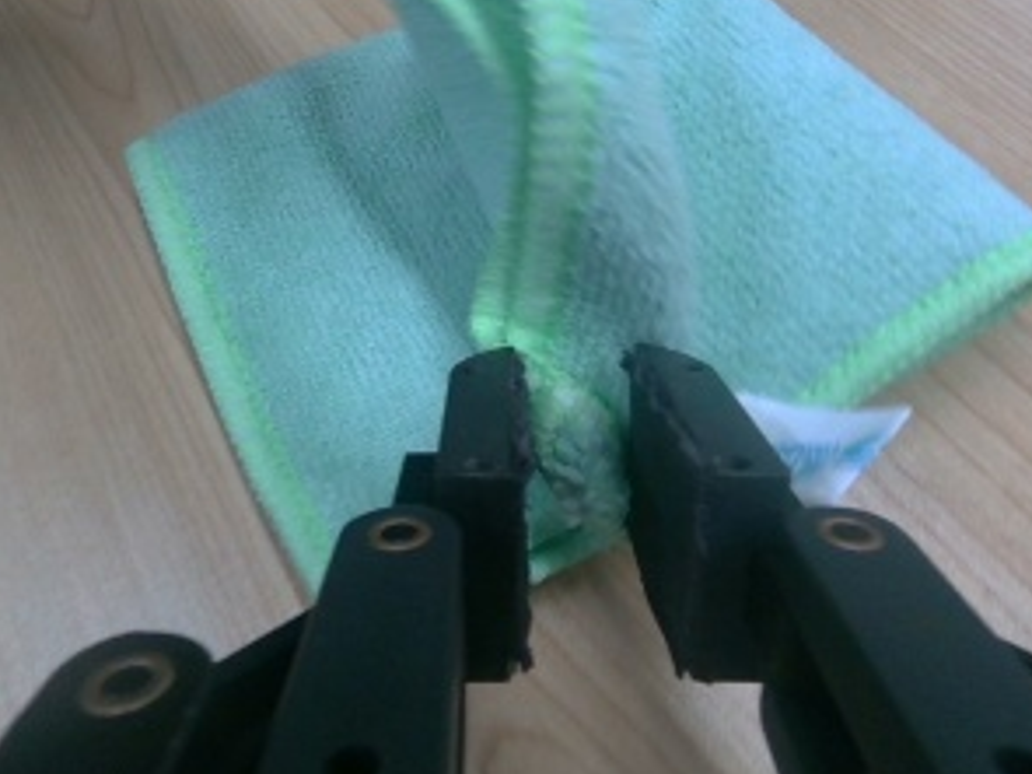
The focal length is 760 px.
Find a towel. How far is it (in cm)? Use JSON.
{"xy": [596, 166], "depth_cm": 9.3}
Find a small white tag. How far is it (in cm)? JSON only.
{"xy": [827, 443], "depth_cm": 9.6}
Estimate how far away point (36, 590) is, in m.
0.131
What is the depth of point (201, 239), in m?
0.162
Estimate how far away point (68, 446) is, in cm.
14.3
